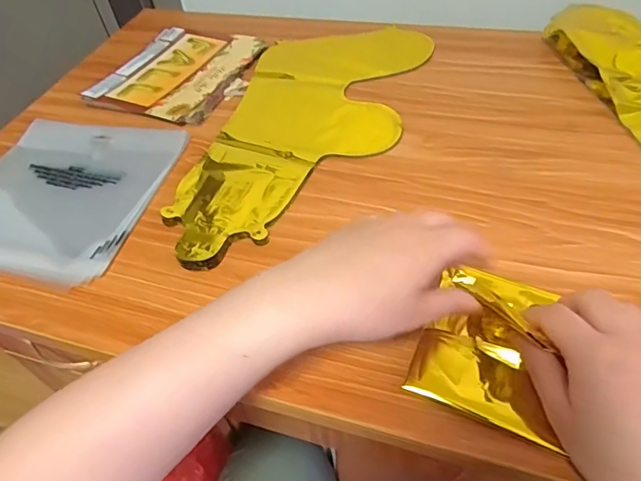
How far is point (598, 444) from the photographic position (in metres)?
0.251

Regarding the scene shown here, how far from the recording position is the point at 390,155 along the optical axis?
48.1 centimetres

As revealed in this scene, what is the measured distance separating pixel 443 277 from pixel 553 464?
146 mm

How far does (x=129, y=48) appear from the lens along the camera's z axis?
710 millimetres

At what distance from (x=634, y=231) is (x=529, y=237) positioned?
8.2cm

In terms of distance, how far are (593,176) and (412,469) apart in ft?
1.218

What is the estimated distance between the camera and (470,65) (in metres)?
0.577

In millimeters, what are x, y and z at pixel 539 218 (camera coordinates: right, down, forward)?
(190, -19, 409)

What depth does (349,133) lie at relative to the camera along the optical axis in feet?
1.638

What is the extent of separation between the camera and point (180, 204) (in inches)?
17.43

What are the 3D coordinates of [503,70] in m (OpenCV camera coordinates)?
(0.220, -0.204, 0.565)

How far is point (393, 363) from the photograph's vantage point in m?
0.329

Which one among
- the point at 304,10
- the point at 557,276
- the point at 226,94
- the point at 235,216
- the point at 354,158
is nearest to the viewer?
the point at 557,276

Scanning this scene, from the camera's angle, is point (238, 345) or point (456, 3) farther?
point (456, 3)

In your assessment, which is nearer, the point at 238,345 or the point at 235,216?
the point at 238,345

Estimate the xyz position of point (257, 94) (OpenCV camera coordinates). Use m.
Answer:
(-0.075, -0.175, 0.566)

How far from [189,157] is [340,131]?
16.6cm

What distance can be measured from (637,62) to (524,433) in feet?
1.486

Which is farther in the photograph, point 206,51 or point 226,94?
point 206,51

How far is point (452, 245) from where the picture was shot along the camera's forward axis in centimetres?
29.4

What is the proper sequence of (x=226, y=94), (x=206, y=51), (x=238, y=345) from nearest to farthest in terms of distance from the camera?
1. (x=238, y=345)
2. (x=226, y=94)
3. (x=206, y=51)

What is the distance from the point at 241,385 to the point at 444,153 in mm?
320

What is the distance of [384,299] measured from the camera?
277 millimetres
